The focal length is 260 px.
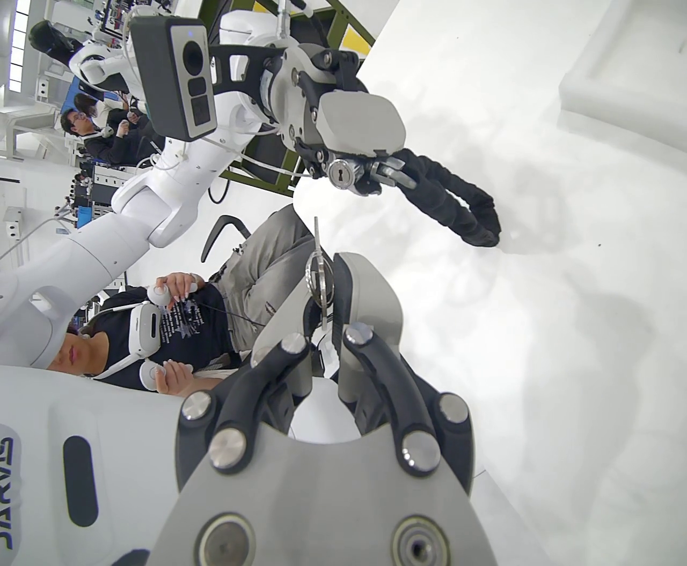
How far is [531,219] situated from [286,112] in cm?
33.3

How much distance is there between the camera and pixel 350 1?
1369mm

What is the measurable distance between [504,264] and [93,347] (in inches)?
38.63

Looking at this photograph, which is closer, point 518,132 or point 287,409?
point 287,409

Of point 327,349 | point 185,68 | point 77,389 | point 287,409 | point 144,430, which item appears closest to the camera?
point 287,409

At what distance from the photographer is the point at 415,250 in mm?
444

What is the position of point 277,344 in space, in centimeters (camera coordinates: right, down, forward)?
(-2.0, 2.3, 8.5)

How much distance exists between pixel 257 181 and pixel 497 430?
976 millimetres

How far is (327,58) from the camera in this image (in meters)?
0.155

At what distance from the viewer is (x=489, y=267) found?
1.189 ft

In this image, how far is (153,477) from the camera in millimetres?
228

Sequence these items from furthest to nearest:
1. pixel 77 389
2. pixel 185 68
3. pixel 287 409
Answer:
pixel 77 389 > pixel 185 68 > pixel 287 409

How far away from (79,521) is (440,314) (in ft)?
1.486

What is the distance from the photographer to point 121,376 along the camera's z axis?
67.7cm

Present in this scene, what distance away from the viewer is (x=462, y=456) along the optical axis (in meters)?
0.060

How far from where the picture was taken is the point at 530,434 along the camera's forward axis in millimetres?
317

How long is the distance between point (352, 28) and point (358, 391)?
4.152 ft

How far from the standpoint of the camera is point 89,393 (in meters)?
0.237

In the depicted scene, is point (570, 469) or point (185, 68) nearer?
point (185, 68)

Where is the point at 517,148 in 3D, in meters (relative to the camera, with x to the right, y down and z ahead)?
(0.255, -0.180, 0.339)

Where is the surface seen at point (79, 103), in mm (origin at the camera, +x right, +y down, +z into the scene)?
(-2745, -1873, 2443)

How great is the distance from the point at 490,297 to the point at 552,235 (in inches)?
4.41
